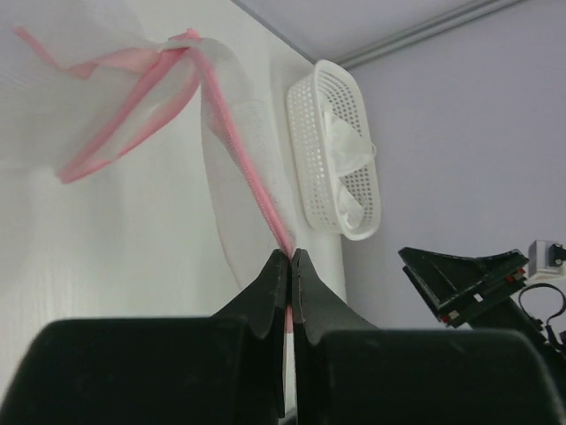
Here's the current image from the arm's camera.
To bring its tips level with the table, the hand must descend 27.5 cm.
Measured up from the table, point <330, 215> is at 6.6 cm.
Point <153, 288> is 0.0 cm above the table.
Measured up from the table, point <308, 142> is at 4.6 cm.
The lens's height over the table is 36.1 cm.
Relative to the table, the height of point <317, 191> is 4.6 cm.
